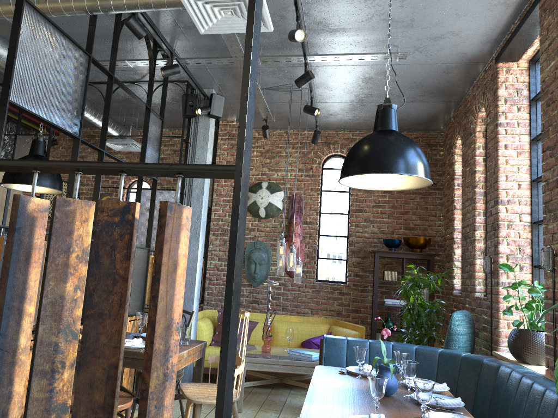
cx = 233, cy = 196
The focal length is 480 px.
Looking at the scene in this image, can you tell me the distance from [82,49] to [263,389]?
4.03 m

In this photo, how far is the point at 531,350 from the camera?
316cm

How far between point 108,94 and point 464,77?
11.2ft

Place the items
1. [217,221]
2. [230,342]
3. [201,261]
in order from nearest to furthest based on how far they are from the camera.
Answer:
[230,342]
[201,261]
[217,221]

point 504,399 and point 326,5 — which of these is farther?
point 326,5

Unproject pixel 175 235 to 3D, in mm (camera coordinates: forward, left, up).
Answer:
(666, 81, -54)

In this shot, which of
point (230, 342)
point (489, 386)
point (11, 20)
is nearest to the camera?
point (230, 342)

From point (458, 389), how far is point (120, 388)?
246 centimetres

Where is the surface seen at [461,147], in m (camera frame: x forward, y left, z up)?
(5.20, -2.47, 0.54)

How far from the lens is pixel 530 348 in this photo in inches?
124

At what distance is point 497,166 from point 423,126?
2.39 m

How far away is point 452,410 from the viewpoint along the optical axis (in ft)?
8.11

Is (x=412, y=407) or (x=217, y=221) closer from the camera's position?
(x=412, y=407)

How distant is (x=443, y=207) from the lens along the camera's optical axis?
19.9ft

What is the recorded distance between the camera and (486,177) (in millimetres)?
4233

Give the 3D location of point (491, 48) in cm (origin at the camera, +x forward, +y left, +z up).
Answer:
(410, -220, 126)

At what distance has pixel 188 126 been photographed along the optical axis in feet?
18.1

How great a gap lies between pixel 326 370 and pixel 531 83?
290 centimetres

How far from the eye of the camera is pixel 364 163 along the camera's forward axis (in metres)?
2.66

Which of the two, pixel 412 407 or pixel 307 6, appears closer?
pixel 412 407

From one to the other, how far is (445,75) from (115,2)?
10.6 ft

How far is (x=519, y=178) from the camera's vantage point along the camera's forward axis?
3.90 meters

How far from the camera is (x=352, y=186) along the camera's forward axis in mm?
3049
